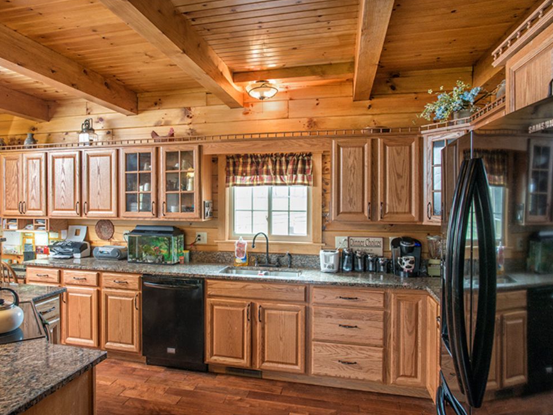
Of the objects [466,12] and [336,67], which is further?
[336,67]

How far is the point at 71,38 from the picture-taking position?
228 cm

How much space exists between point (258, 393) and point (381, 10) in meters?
2.73

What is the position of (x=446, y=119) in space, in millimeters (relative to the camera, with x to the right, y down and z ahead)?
(1314, -687, 2586)

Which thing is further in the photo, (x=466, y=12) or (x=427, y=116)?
(x=427, y=116)

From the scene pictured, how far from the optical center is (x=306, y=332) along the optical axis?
273 cm

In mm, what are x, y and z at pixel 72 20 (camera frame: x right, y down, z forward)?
(-1309, -1200, 2041)

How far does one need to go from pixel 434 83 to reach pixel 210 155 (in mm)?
2195

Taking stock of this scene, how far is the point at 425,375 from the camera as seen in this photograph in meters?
2.54

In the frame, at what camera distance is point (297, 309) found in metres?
2.73

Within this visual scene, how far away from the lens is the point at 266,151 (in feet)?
10.0

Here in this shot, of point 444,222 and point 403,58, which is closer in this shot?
point 444,222

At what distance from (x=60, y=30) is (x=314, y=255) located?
269 cm

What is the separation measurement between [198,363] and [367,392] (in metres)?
1.44

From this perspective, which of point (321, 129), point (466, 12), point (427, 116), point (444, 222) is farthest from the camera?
point (321, 129)

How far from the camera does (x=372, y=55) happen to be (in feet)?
7.03

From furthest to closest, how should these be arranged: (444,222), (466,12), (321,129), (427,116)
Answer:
(321,129) > (427,116) > (466,12) > (444,222)

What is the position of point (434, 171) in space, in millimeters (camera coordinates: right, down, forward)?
(1252, -284, 2644)

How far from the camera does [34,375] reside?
47.0 inches

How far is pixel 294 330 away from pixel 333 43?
7.45 feet

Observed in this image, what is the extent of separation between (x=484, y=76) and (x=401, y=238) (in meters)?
1.46

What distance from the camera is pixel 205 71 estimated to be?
7.77ft

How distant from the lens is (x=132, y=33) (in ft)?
7.38
